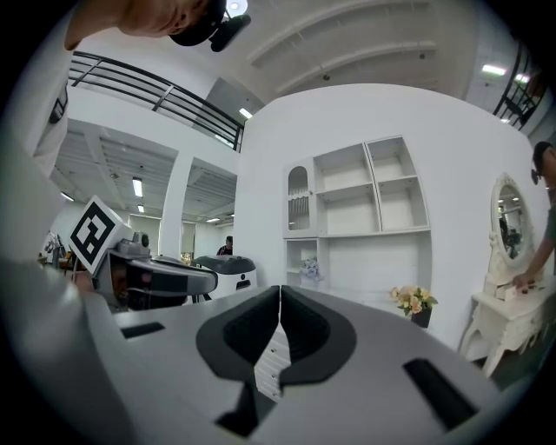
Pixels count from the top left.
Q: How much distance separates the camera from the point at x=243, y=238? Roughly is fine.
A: ~1.81 m.
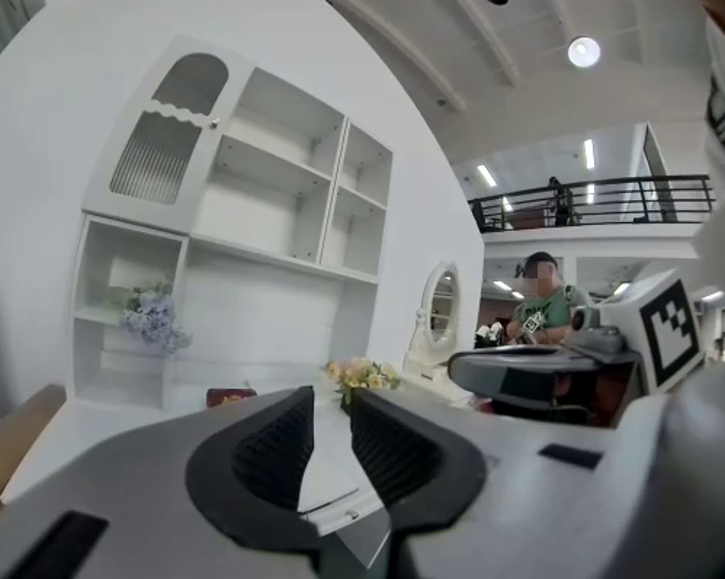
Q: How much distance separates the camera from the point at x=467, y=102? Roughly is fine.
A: ~4.37 m.
